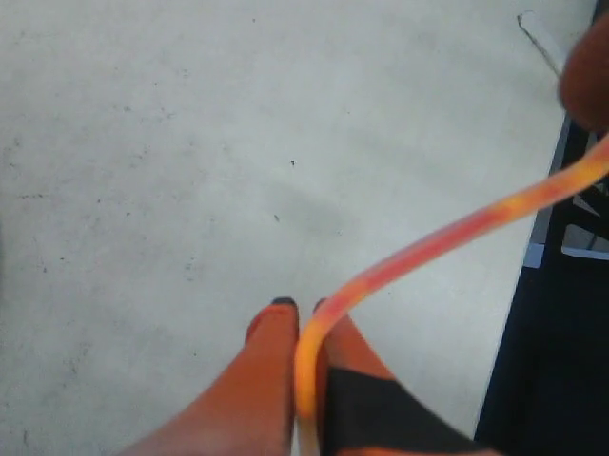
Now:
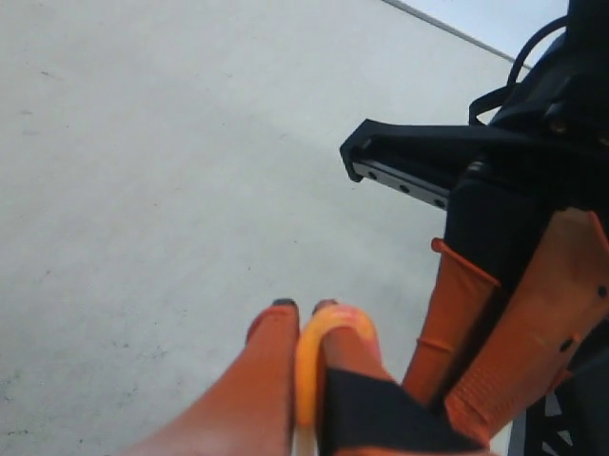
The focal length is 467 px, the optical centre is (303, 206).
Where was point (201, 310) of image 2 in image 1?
[202, 66]
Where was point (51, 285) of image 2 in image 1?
[29, 43]
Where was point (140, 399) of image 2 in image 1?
[150, 159]
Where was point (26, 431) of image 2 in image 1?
[38, 193]
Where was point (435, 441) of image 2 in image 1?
on the gripper
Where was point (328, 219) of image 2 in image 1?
out of view
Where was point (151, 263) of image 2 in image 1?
[137, 14]
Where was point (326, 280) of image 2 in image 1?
[346, 28]
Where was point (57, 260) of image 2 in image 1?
[29, 15]
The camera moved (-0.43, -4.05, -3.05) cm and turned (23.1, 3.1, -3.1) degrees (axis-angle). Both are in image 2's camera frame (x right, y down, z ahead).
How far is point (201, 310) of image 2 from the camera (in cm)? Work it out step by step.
Same point in image 1: (202, 66)
Lens distortion: small
With the camera's turn undone = (202, 66) rotated by (-23.1, -3.1, 3.1) degrees = (182, 252)
Shift in y = 252 - 310 = -58 px
Pixels from centre = 252 - 206 = 46 px
Depth = (focal length * move down - pixels from centre * move ahead) / shift = (467 * (-4.05) - 46 * (-3.05)) / (-58) = (-1891.35 - (-140.3)) / (-58) = -1751.05 / (-58) = 30.2 cm
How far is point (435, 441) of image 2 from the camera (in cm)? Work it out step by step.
Same point in image 1: it moves with the camera, so can't triangulate
Depth ≈ 6.2 cm
